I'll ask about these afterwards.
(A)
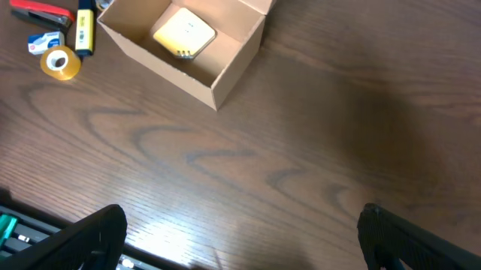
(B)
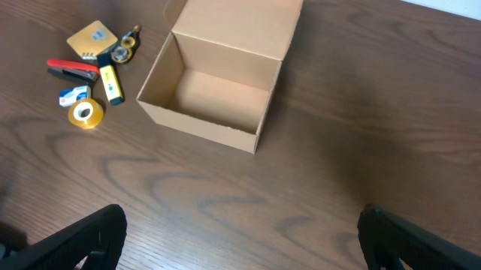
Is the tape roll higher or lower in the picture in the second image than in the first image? lower
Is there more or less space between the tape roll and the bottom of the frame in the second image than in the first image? less
